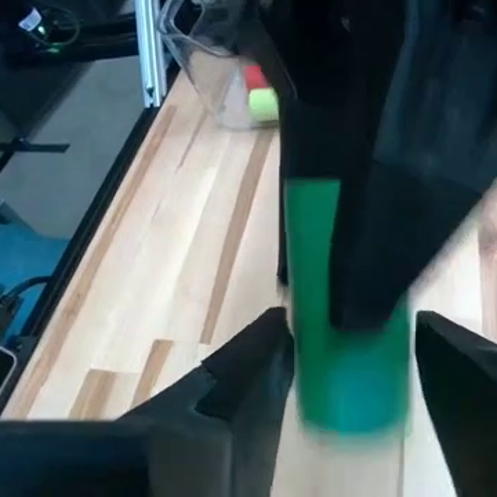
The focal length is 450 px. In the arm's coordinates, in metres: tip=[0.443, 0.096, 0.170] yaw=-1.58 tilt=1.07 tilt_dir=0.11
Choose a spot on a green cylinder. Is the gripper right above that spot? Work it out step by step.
Green cylinder: at (352, 365)
Where the gripper would land: (358, 328)
Offset right in the image ~ -0.002 m
Offset up in the image ~ -0.011 m
Image right, in the arm's axes = (cos(yaw), sin(yaw)) = (cos(-1.58), sin(-1.58)) = (-0.009, -1.000)
Image up, in the arm's axes = (-sin(yaw), cos(yaw)) = (1.000, -0.009)
Move = offset right * image right + offset up * image up = -0.002 * (-0.009, -1.000) + (-0.011) * (1.000, -0.009) = (-0.011, 0.002) m
Goal = tip + move = (0.443, 0.096) + (-0.011, 0.002) = (0.432, 0.098) m
Distance to move = sqrt((-0.011)**2 + 0.002**2) = 0.011 m
Lined up (within 0.02 m)? 0.011 < 0.02, so yes
